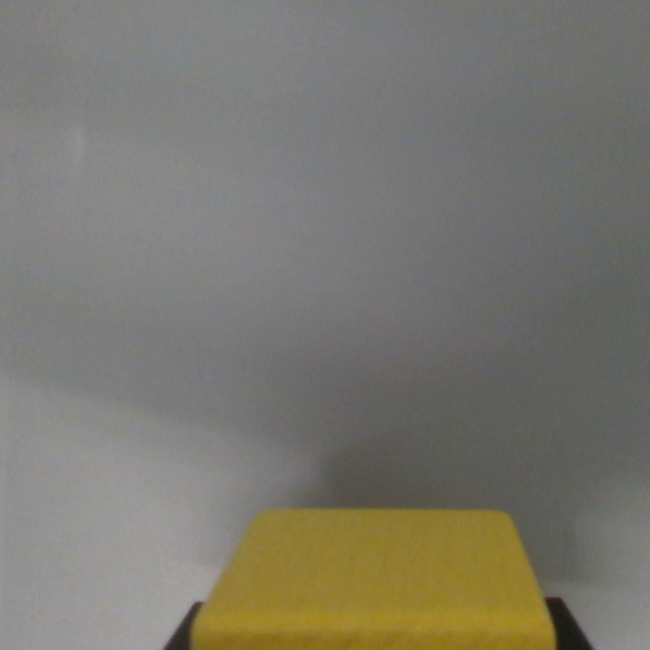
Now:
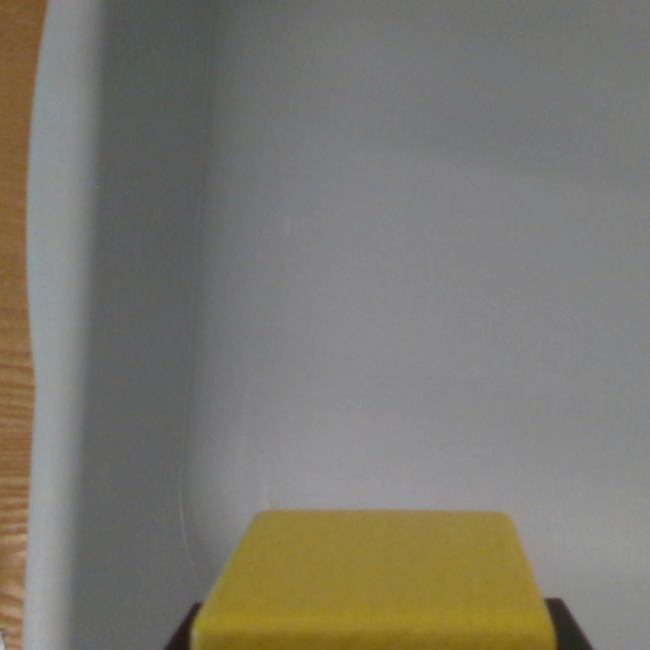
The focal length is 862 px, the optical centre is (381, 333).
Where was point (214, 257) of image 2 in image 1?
out of view
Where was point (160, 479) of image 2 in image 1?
out of view
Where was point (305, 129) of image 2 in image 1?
out of view
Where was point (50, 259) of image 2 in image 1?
out of view
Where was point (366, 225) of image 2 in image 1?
[286, 145]
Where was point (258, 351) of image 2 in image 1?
[18, 460]
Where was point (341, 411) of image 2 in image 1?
hidden
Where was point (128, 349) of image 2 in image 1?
out of view
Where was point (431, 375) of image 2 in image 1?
hidden
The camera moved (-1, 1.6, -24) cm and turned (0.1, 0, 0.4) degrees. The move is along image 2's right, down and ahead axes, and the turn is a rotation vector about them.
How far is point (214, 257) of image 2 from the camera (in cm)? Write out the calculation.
Same point in image 1: out of view, so can't triangulate
Depth ≈ 39.7 cm
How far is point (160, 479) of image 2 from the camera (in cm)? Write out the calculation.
Same point in image 1: out of view, so can't triangulate
Depth ≈ 37.6 cm
